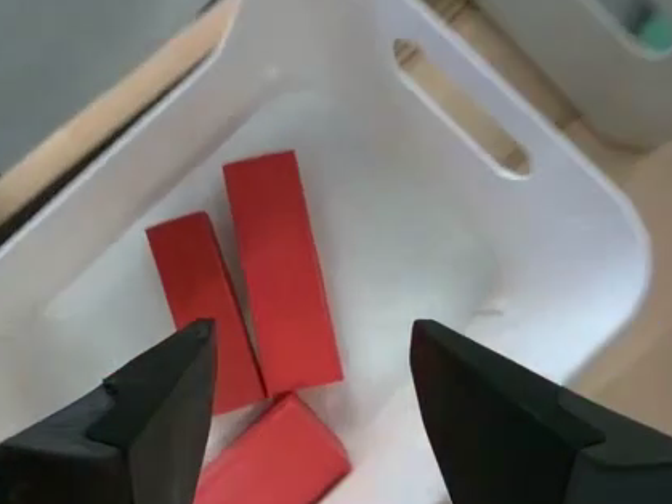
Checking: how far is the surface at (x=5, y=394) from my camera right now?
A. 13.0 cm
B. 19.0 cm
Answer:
B
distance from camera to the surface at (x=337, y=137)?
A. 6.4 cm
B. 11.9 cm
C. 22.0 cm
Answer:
C
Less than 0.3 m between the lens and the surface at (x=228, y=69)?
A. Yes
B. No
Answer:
A
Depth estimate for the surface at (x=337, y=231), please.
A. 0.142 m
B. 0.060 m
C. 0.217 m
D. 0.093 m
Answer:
C
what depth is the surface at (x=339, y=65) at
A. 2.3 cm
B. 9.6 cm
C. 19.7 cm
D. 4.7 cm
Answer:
C
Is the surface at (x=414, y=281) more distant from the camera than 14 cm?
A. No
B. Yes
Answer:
B
